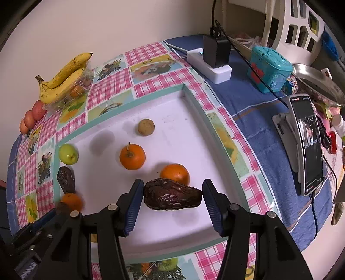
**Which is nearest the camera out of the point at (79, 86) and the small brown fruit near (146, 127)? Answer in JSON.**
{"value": "small brown fruit near (146, 127)"}

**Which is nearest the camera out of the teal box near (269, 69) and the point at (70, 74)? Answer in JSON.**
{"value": "teal box near (269, 69)"}

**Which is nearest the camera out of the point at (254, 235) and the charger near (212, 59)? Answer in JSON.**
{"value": "point at (254, 235)"}

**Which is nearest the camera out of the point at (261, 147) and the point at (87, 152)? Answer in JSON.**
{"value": "point at (261, 147)"}

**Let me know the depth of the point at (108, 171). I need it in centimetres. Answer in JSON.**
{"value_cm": 19}

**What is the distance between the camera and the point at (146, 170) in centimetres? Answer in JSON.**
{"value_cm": 18}

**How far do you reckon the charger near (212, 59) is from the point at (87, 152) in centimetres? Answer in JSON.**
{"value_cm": 30}

